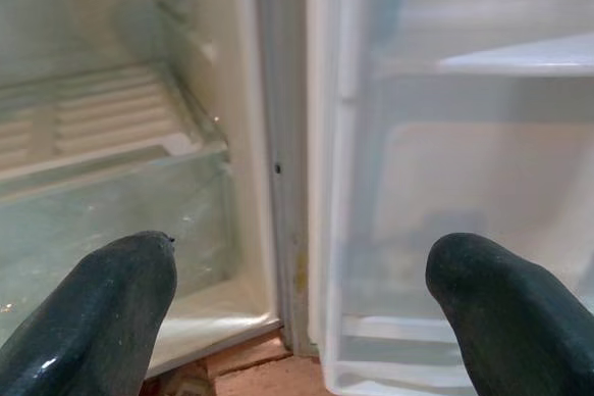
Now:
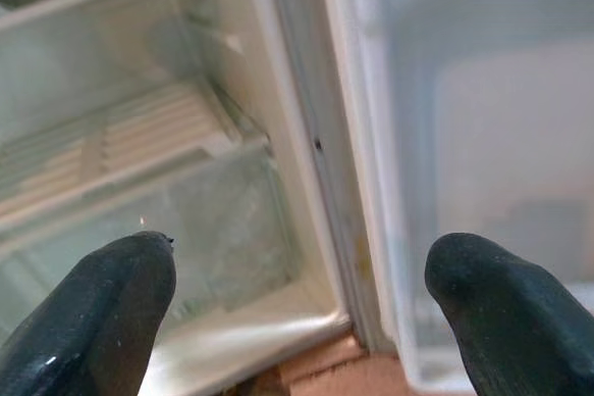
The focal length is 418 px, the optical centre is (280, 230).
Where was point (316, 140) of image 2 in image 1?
[276, 164]
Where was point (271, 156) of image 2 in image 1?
[228, 162]
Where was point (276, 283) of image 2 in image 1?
[213, 278]
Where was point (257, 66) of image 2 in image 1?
[230, 83]
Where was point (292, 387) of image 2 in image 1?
[218, 379]
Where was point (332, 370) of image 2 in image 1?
[256, 367]
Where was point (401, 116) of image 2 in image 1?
[359, 167]
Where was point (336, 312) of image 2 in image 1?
[268, 313]
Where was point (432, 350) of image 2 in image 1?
[351, 361]
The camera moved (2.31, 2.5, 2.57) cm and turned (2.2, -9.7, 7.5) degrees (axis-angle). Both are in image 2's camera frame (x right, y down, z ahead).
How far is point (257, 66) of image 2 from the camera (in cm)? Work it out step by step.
In image 1: (230, 83)
Lens distortion: small
Without the rotation = (230, 83) rotated by (-2.2, 9.7, -7.5) degrees = (284, 105)
Shift in y = 105 - 66 = 39 px
Pixels from centre = 105 - 230 = -125 px
Depth = (focal length · move down - pixels from centre · move ahead) / shift = (418 · 2.5 - (-125) · 2.57) / 39 = (1045 - (-321.25)) / 39 = 1366.25 / 39 = 35.0 cm
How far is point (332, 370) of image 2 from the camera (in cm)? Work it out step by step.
In image 1: (256, 367)
Lens distortion: small
Without the rotation = (256, 367) rotated by (-2.2, 9.7, -7.5) degrees = (347, 384)
Shift in x = 347 - 332 = 15 px
Pixels from centre = 347 - 280 = 67 px
Depth = (focal length · move right - pixels from centre · move ahead) / shift = (418 · 2.31 - 67 · 2.57) / 15 = (965.58 - 172.19) / 15 = 793.39 / 15 = 52.9 cm
